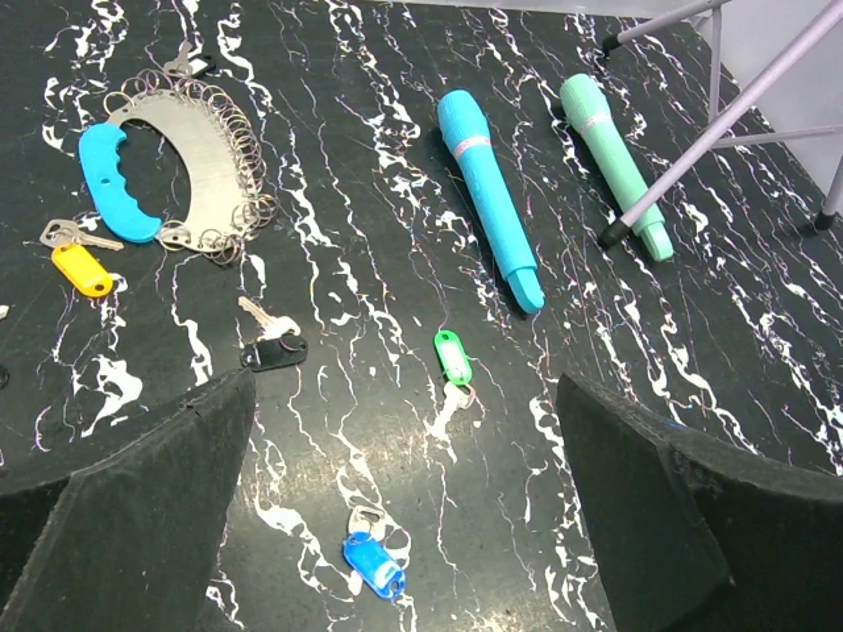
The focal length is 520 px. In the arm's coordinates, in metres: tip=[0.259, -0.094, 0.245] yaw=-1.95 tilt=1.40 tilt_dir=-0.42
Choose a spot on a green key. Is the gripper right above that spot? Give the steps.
Green key: pixel (449, 348)
Going straight down, the gripper lands at: (308, 512)
Error right in the image ≈ 0.099 m
Error up in the image ≈ 0.131 m
Image right, in the arm's axes = (cos(yaw), sin(yaw)) = (cos(-1.95), sin(-1.95)) = (-0.370, -0.929)
Image up, in the arm's axes = (-sin(yaw), cos(yaw)) = (0.929, -0.370)
Move = error right · image right + error up · image up = 0.099 · (-0.370, -0.929) + 0.131 · (0.929, -0.370) = (0.085, -0.140) m
Target = tip + move = (0.259, -0.094) + (0.085, -0.140) = (0.344, -0.234) m
Length of the move = √(0.085² + (-0.140)²) = 0.164 m
Lined up (within 0.02 m)? 0.164 ≥ 0.02, so no
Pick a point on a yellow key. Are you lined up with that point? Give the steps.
Yellow key: pixel (83, 270)
Going straight down, the gripper lands at: (308, 512)
Error right in the image ≈ -0.176 m
Error up in the image ≈ 0.150 m
Image right, in the arm's axes = (cos(yaw), sin(yaw)) = (cos(-1.95), sin(-1.95)) = (-0.370, -0.929)
Image up, in the arm's axes = (-sin(yaw), cos(yaw)) = (0.929, -0.370)
Move = error right · image right + error up · image up = -0.176 · (-0.370, -0.929) + 0.150 · (0.929, -0.370) = (0.204, 0.108) m
Target = tip + move = (0.259, -0.094) + (0.204, 0.108) = (0.463, 0.014) m
Length of the move = √(0.204² + 0.108²) = 0.231 m
Lined up (within 0.02 m)? 0.231 ≥ 0.02, so no
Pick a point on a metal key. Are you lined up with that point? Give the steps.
Metal key: pixel (62, 231)
Going straight down, the gripper lands at: (308, 512)
Error right in the image ≈ -0.199 m
Error up in the image ≈ 0.181 m
Image right, in the arm's axes = (cos(yaw), sin(yaw)) = (cos(-1.95), sin(-1.95)) = (-0.370, -0.929)
Image up, in the arm's axes = (-sin(yaw), cos(yaw)) = (0.929, -0.370)
Move = error right · image right + error up · image up = -0.199 · (-0.370, -0.929) + 0.181 · (0.929, -0.370) = (0.242, 0.118) m
Target = tip + move = (0.259, -0.094) + (0.242, 0.118) = (0.501, 0.024) m
Length of the move = √(0.242² + 0.118²) = 0.269 m
Lined up (within 0.02 m)? 0.269 ≥ 0.02, so no
